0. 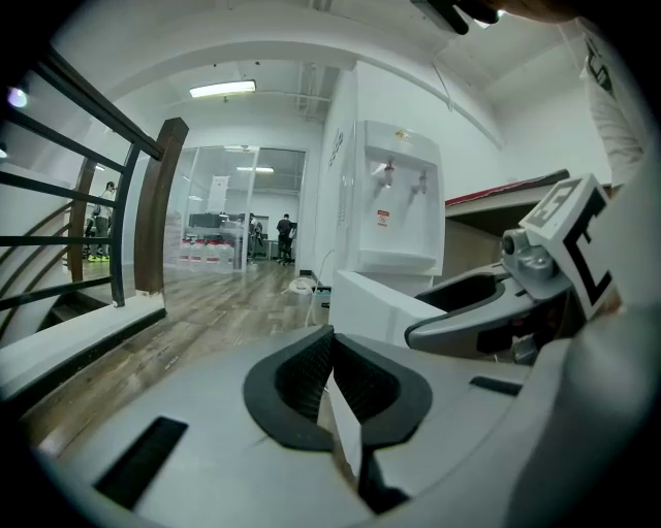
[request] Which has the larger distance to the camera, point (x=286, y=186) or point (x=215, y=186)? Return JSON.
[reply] {"answer": "point (x=286, y=186)"}
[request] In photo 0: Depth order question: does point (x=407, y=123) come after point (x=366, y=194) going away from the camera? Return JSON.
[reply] {"answer": true}
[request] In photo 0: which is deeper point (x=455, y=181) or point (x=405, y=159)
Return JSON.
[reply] {"answer": "point (x=455, y=181)"}
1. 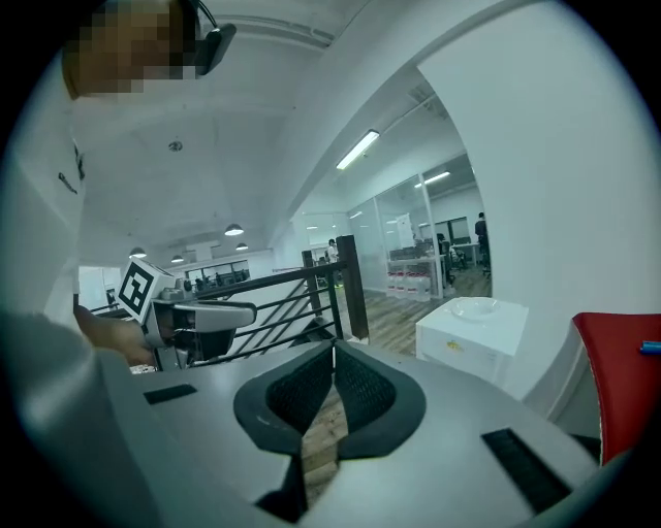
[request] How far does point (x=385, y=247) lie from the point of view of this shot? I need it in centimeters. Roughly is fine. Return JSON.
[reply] {"answer_cm": 370}
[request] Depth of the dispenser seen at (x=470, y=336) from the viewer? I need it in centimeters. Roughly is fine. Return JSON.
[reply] {"answer_cm": 28}
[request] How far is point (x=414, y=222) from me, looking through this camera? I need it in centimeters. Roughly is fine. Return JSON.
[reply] {"answer_cm": 290}
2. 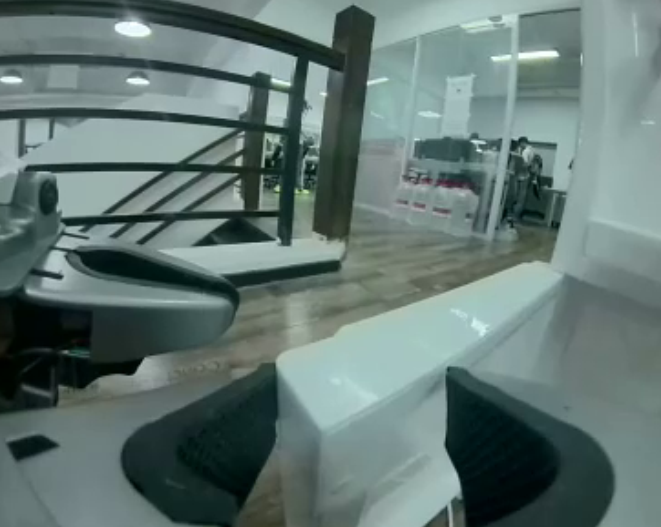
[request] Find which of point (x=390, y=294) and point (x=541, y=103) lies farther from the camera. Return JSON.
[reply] {"answer": "point (x=541, y=103)"}
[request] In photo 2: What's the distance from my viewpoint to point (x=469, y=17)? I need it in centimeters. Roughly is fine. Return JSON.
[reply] {"answer_cm": 213}
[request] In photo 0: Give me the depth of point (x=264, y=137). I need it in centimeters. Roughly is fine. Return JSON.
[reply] {"answer_cm": 246}
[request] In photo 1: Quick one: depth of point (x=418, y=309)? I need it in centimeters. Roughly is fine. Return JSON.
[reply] {"answer_cm": 237}
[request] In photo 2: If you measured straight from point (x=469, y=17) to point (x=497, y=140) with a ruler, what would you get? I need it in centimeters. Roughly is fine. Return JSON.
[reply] {"answer_cm": 154}
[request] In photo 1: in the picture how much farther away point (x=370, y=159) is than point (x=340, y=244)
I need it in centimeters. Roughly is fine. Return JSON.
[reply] {"answer_cm": 167}
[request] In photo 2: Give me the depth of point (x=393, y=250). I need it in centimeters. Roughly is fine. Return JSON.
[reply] {"answer_cm": 178}
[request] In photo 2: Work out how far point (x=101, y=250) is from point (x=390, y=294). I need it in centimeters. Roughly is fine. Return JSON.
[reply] {"answer_cm": 107}
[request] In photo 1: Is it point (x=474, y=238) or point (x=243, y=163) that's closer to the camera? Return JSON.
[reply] {"answer": "point (x=243, y=163)"}
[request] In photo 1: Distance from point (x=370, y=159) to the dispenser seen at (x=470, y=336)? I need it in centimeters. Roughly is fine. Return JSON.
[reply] {"answer_cm": 412}
